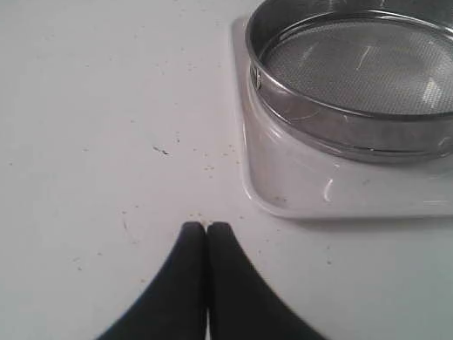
If this photo were printed and then turned round through a half circle, which side would the sieve be on, right or left? Answer: left
Which side of centre would the sieve appear on in a copy of this photo wrongly mirrored left-to-right once, left or right? Answer: left
If the white tray near 296,180 were pushed sideways toward the image's middle, would it go left or right? Answer: left
Which direction, left or right, would you tug the white tray near 296,180 to get it farther from the middle of the image? Answer: right
